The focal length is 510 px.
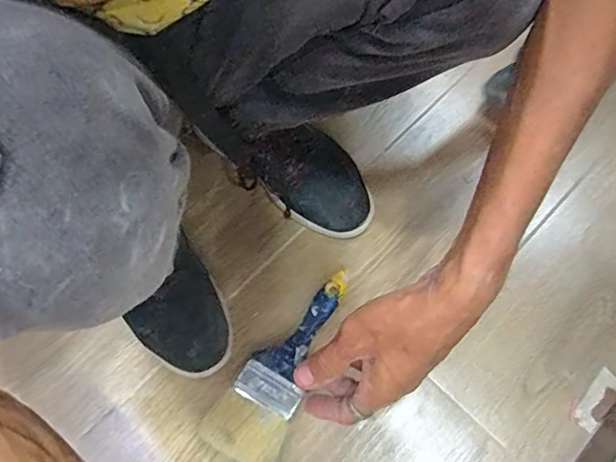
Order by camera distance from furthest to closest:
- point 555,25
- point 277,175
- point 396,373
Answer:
point 277,175 > point 396,373 > point 555,25

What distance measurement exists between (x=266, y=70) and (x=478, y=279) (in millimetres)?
226

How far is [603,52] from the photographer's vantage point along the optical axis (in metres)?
0.23

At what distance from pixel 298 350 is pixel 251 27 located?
32.8cm

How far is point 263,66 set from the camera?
38.9 cm

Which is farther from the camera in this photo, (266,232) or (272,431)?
(266,232)

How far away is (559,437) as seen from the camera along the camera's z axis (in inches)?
19.95

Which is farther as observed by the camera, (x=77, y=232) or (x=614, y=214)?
(x=614, y=214)

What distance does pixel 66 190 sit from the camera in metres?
0.17

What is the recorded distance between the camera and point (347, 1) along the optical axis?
28.7 cm

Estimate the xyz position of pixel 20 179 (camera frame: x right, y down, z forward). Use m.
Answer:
(-0.088, -0.016, 0.166)

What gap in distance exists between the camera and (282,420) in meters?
0.52

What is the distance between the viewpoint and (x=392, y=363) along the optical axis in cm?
30.4

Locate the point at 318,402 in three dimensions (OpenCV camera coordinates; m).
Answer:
(0.008, 0.127, 0.375)

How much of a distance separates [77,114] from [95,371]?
18.56 inches

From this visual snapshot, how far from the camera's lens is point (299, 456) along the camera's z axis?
52.0 cm

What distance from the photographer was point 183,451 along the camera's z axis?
541 millimetres

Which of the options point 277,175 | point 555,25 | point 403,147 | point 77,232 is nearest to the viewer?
point 77,232

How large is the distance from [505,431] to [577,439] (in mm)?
75

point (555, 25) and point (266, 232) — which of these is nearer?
point (555, 25)

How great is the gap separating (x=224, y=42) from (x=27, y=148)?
0.25m

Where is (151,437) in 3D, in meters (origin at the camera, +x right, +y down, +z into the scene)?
(-0.163, 0.218, 0.550)

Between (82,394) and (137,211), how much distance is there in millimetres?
459
